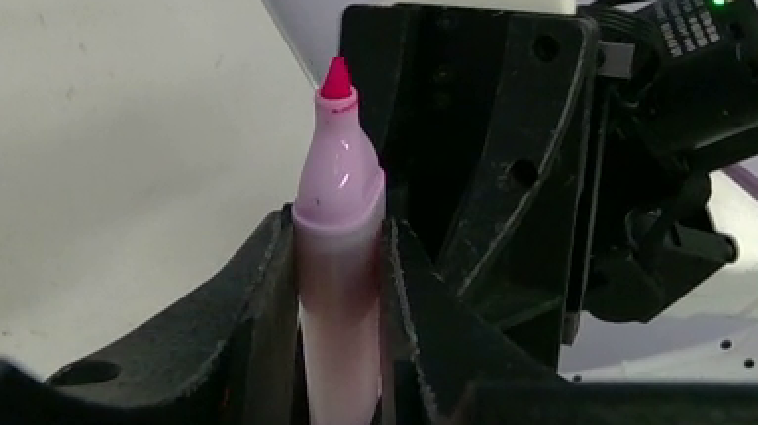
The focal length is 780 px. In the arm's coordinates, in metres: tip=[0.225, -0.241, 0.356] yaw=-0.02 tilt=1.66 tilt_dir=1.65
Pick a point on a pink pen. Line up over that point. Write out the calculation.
Pink pen: at (339, 210)
Going straight down, the gripper lands: below the picture
Gap right in the picture ≈ -0.012 m
Gap up in the picture ≈ -0.008 m (as if seen from straight overhead; perspective puts the point's pixel above the landing spot)
Picture right, in the arm's axes = (cos(yaw), sin(yaw)) = (cos(-0.02), sin(-0.02)) = (1.000, -0.020)
Picture up, in the arm's axes = (-sin(yaw), cos(yaw)) = (0.020, 1.000)
Move = gap right × picture right + gap up × picture up = -0.012 × (1.000, -0.020) + (-0.008) × (0.020, 1.000) = (-0.012, -0.008) m
Goal = tip + move = (0.225, -0.241) + (-0.012, -0.008) = (0.213, -0.249) m
Length of the move = √((-0.012)² + (-0.008)²) = 0.014 m
Lined up before the move (within 0.02 m)? 0.014 < 0.02, so yes
